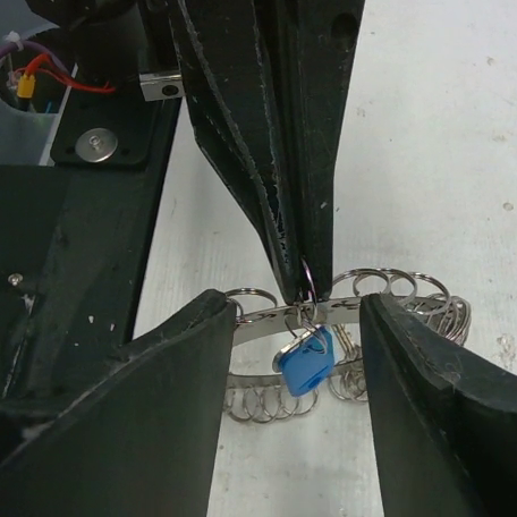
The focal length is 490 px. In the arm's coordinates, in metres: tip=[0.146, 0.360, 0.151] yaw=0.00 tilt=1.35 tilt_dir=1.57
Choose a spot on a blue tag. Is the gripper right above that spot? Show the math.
Blue tag: pixel (306, 364)
Where the gripper would land: (295, 320)
Gap right in the picture ≈ 0.004 m
Gap up in the picture ≈ -0.011 m
Picture right, in the arm's axes = (cos(yaw), sin(yaw)) = (cos(0.00), sin(0.00)) = (1.000, 0.000)
Picture up, in the arm's axes = (-sin(yaw), cos(yaw)) = (0.000, 1.000)
Move = gap right * picture right + gap up * picture up = 0.004 * (1.000, 0.000) + (-0.011) * (0.000, 1.000) = (0.004, -0.011) m
Target = tip + move = (0.146, 0.360) + (0.004, -0.011) = (0.150, 0.349) m
Length of the move = sqrt(0.004^2 + (-0.011)^2) = 0.012 m
Lined up (within 0.02 m)? 0.012 < 0.02, so yes
